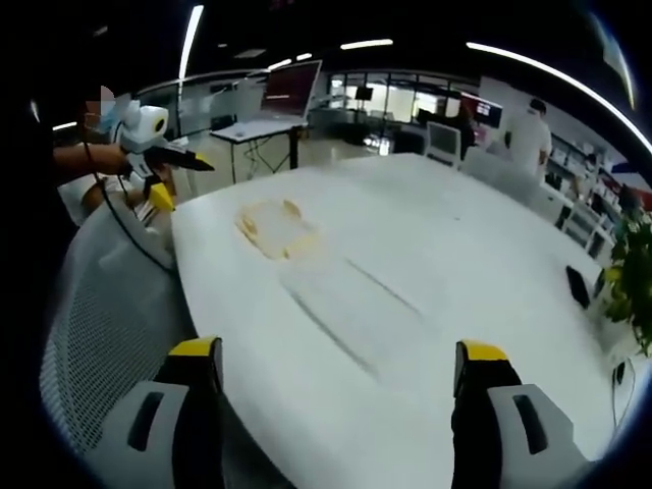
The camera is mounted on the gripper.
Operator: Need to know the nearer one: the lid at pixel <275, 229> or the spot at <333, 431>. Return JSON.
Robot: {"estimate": "spot at <333, 431>"}
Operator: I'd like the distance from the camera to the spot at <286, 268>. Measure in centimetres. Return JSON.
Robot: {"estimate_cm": 32.0}
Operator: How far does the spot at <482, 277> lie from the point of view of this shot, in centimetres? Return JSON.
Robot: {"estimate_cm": 32.7}
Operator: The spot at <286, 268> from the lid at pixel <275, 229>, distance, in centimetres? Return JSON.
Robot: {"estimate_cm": 10.6}
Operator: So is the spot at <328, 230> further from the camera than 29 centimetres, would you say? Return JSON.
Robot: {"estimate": true}
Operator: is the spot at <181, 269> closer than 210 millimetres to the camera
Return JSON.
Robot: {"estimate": false}
